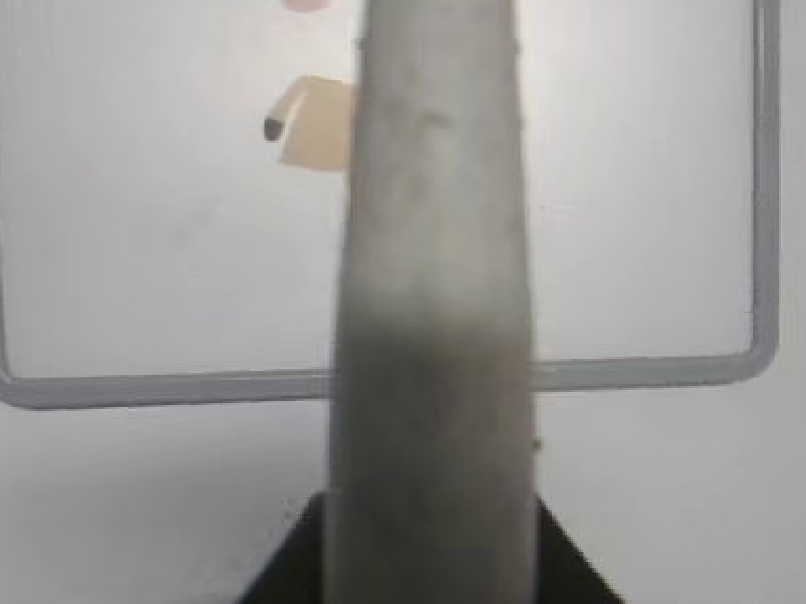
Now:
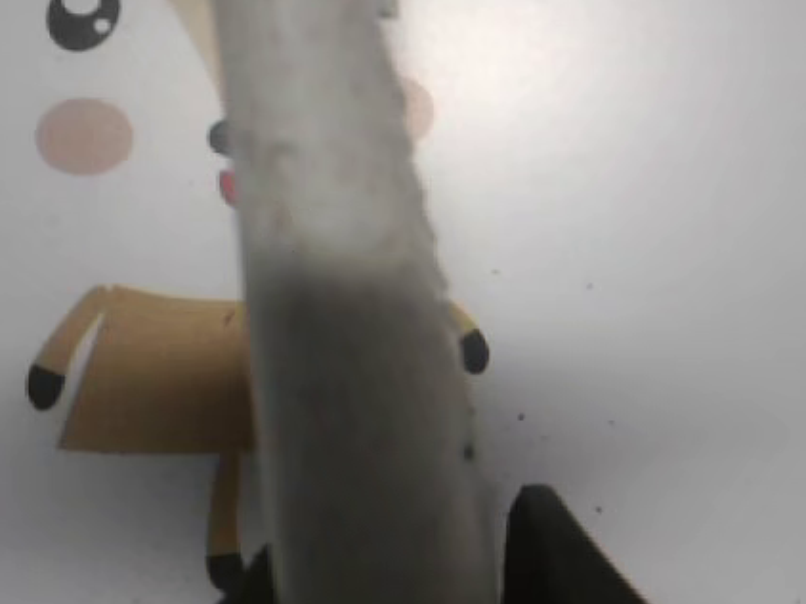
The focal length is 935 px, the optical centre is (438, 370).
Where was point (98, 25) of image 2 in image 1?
out of view
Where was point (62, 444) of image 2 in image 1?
[281, 161]
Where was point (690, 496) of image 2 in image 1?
[615, 216]
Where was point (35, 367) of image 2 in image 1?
[268, 119]
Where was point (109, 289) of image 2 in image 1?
[310, 78]
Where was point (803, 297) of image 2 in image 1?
[678, 109]
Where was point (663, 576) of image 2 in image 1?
[598, 260]
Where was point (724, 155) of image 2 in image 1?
[640, 29]
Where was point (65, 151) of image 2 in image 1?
[294, 0]
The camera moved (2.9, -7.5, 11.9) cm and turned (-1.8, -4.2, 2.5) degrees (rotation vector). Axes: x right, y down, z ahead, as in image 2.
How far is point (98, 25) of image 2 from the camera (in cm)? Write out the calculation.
Same point in image 1: out of view, so can't triangulate
Estimated depth ~ 13.6 cm
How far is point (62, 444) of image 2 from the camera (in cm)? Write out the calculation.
Same point in image 1: (281, 161)
Lens distortion: small
Without the rotation = (281, 161) rotated by (1.8, 4.2, -2.5) degrees = (340, 138)
Parallax in y = 138 - 444 = -306 px
Pixels from centre = 138 - 370 = -232 px
Depth = (focal length * move down - pixels from centre * move ahead) / parallax = (935 * (-7.5) - (-232) * 11.9) / (-306) = (-7012.5 - (-2760.8)) / (-306) = -4251.7 / (-306) = 13.9 cm
